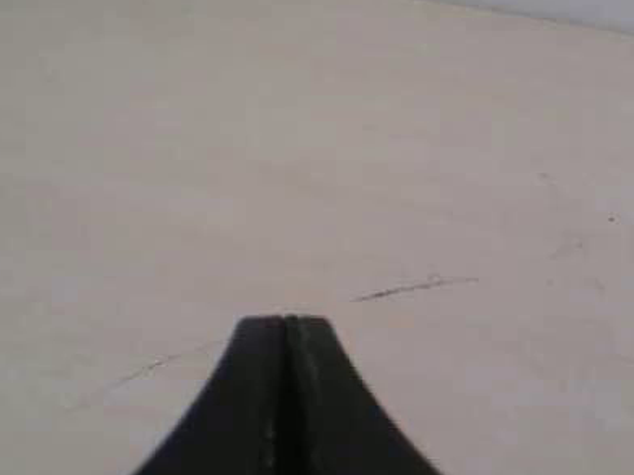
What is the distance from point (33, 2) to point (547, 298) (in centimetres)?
42.2

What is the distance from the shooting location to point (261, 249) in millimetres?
401

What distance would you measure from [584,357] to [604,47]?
349 millimetres

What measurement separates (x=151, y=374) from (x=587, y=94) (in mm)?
385

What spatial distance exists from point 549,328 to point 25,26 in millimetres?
402

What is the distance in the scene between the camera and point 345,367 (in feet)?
0.332

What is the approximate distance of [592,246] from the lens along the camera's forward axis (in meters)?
0.437

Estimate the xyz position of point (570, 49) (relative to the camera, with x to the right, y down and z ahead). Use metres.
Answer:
(0.199, -0.148, 0.626)

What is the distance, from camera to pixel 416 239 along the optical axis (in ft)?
1.385

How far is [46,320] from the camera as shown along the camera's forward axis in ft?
1.144

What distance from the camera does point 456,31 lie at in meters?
0.629

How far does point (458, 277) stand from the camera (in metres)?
0.404

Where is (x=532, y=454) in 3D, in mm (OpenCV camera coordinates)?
(85, 85, 330)

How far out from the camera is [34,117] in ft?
1.519

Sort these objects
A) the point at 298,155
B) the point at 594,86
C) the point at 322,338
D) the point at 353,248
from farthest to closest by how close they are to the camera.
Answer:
the point at 594,86 → the point at 298,155 → the point at 353,248 → the point at 322,338

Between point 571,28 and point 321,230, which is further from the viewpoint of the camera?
point 571,28

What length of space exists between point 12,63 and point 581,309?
37.4 centimetres

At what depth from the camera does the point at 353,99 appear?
0.528 meters

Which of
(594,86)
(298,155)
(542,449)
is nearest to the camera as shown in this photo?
(542,449)

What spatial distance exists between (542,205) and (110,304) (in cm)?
24.7

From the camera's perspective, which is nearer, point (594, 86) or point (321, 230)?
point (321, 230)

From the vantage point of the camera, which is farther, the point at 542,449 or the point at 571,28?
the point at 571,28

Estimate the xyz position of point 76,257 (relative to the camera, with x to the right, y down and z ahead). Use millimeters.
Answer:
(-115, 10, 380)
